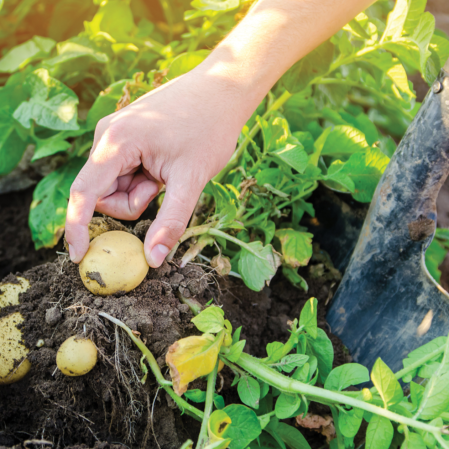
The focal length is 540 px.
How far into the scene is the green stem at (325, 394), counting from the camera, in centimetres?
28.9 cm.
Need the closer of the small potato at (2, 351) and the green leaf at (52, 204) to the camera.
The small potato.
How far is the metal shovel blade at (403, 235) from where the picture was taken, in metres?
0.398 m.
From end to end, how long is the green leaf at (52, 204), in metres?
0.076 m.
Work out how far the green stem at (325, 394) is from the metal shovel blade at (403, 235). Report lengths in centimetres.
16.2 cm.
